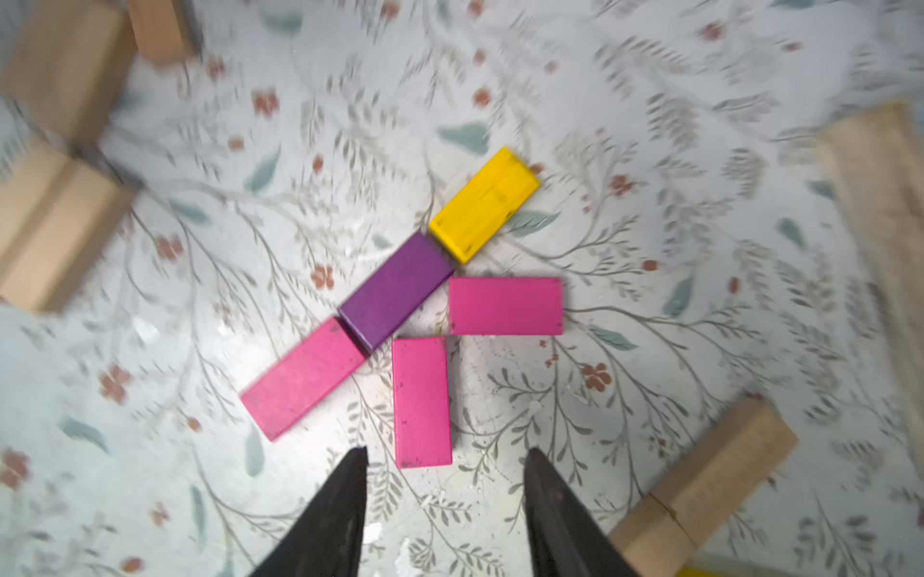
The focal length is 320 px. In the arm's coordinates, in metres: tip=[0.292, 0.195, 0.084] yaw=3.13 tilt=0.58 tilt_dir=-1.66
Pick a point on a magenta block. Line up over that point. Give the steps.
Magenta block: at (418, 355)
Where the gripper would land: (442, 405)
Error right in the picture ≈ -0.012 m
Error up in the picture ≈ 0.023 m
Picture right, in the arm's axes = (cos(yaw), sin(yaw)) = (cos(3.13), sin(3.13)) = (-1.000, 0.012)
Picture up, in the arm's axes = (-sin(yaw), cos(yaw)) = (-0.012, -1.000)
Move = error right * picture right + error up * picture up = -0.012 * (-1.000, 0.012) + 0.023 * (-0.012, -1.000) = (0.012, -0.023) m
Target = tip + move = (0.292, 0.195) + (0.012, -0.023) = (0.304, 0.172) m
Length of the move = sqrt(0.012^2 + (-0.023)^2) = 0.026 m
Lined up before the move (within 0.02 m)? 0.026 >= 0.02, so no
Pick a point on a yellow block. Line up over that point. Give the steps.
Yellow block: at (492, 197)
Where the gripper would land: (442, 405)
Error right in the picture ≈ 0.027 m
Error up in the picture ≈ 0.103 m
Picture right, in the arm's axes = (cos(yaw), sin(yaw)) = (cos(3.13), sin(3.13)) = (-1.000, 0.012)
Picture up, in the arm's axes = (-sin(yaw), cos(yaw)) = (-0.012, -1.000)
Move = error right * picture right + error up * picture up = 0.027 * (-1.000, 0.012) + 0.103 * (-0.012, -1.000) = (-0.028, -0.103) m
Target = tip + move = (0.292, 0.195) + (-0.028, -0.103) = (0.264, 0.092) m
Length of the move = sqrt((-0.028)^2 + (-0.103)^2) = 0.107 m
Lined up before the move (within 0.02 m)? 0.107 >= 0.02, so no
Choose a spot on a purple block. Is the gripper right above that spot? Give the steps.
Purple block: at (415, 269)
Where the gripper would land: (442, 405)
Error right in the picture ≈ -0.015 m
Error up in the picture ≈ 0.066 m
Picture right, in the arm's axes = (cos(yaw), sin(yaw)) = (cos(3.13), sin(3.13)) = (-1.000, 0.012)
Picture up, in the arm's axes = (-sin(yaw), cos(yaw)) = (-0.012, -1.000)
Move = error right * picture right + error up * picture up = -0.015 * (-1.000, 0.012) + 0.066 * (-0.012, -1.000) = (0.014, -0.066) m
Target = tip + move = (0.292, 0.195) + (0.014, -0.066) = (0.306, 0.129) m
Length of the move = sqrt(0.014^2 + (-0.066)^2) = 0.067 m
Lined up (within 0.02 m)? 0.067 >= 0.02, so no
